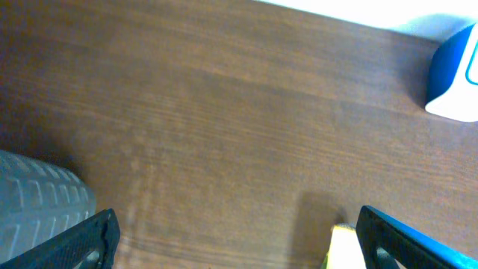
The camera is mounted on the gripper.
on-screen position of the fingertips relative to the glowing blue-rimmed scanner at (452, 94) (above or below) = below
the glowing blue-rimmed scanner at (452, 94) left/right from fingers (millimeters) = 308 right
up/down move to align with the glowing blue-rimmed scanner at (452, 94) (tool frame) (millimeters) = 28 down
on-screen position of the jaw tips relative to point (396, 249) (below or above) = above
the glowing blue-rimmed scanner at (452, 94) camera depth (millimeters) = 348
